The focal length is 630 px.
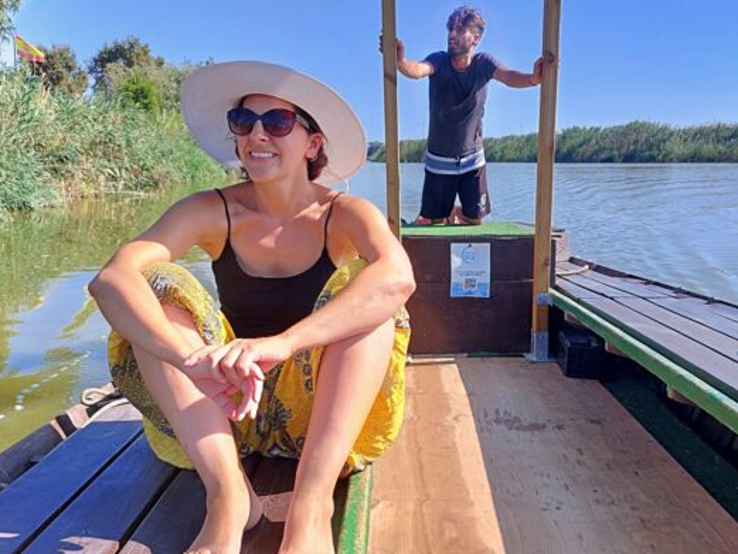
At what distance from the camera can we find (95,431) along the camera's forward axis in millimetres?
1981

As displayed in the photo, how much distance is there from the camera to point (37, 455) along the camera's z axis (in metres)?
2.07

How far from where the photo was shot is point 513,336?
3021mm

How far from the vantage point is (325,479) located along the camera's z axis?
1296 mm

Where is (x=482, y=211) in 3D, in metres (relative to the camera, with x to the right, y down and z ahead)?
(0.71, -0.41, 3.95)

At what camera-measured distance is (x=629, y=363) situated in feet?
9.08

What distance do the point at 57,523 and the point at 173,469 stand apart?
301mm

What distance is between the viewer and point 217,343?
1.44 metres

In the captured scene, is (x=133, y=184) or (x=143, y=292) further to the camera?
(x=133, y=184)

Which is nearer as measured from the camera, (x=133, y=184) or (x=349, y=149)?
(x=349, y=149)

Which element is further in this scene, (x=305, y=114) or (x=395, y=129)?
(x=395, y=129)

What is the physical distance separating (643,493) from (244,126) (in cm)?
154

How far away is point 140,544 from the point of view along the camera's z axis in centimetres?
127

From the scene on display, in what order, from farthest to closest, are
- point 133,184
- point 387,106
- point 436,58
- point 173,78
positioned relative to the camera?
point 173,78 → point 133,184 → point 436,58 → point 387,106

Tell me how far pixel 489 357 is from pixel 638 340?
92 centimetres

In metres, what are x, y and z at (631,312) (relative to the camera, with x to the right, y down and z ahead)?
(1.06, 0.14, 2.54)

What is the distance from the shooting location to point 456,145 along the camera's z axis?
3825 millimetres

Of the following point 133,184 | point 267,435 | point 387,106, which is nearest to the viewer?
point 267,435

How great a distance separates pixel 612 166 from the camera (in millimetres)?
30754

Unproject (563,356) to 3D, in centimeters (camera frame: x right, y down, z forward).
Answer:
(88, 36, 288)

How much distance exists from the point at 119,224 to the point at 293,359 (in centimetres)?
1015

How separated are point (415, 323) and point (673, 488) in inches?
54.5

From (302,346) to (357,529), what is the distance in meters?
0.40
